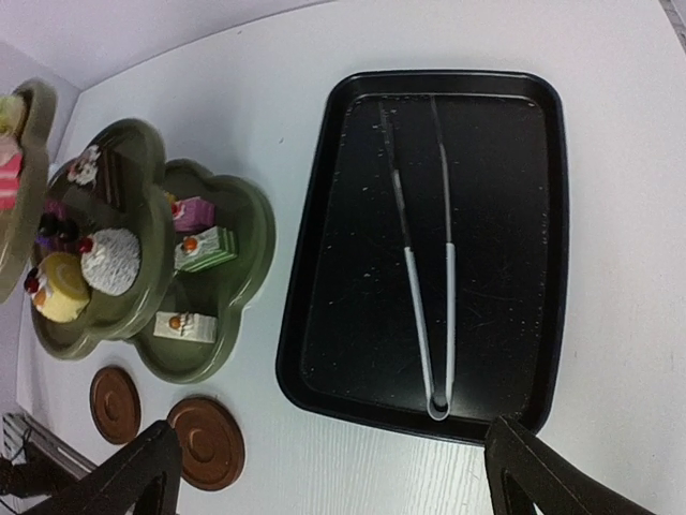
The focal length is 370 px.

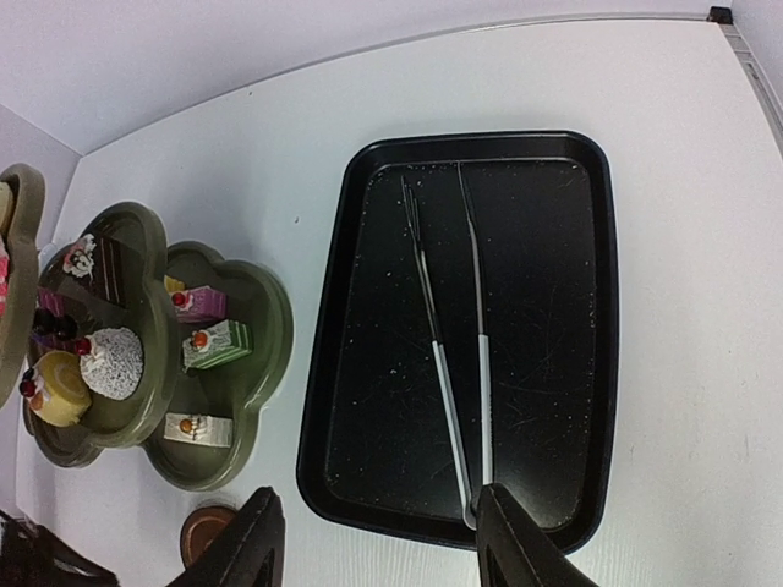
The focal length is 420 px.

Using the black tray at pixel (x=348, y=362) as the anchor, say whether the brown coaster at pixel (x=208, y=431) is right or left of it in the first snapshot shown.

left

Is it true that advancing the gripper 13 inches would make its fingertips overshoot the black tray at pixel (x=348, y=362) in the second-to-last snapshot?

yes

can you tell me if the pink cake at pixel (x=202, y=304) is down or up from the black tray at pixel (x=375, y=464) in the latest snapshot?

up

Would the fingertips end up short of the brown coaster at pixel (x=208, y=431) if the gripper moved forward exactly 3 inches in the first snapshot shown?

yes

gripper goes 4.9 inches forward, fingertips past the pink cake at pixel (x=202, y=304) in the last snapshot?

no

